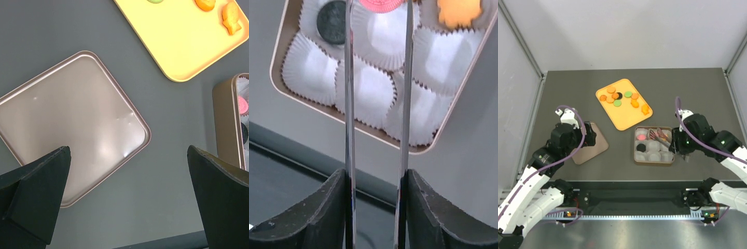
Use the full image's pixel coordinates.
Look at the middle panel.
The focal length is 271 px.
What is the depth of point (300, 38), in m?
0.29
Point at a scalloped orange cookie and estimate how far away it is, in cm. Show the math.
Pixel: (461, 4)
Endpoints: (437, 4), (481, 2)
Size in pixels = √((481 - 437)² + (4 - 2)²) = 44 px
Actual size ≈ 4.0 cm
Depth = focal length · actual size / size in pixels = 271 · 4.0 / 44 = 24.6 cm
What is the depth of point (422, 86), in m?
0.27
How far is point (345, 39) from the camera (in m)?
0.28
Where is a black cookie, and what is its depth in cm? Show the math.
Pixel: (331, 21)
Endpoints: (331, 1), (331, 45)
Size in pixels = 45 - 1 = 44 px
Actual size ≈ 4.5 cm
Depth = focal length · actual size / size in pixels = 271 · 4.5 / 44 = 27.7 cm
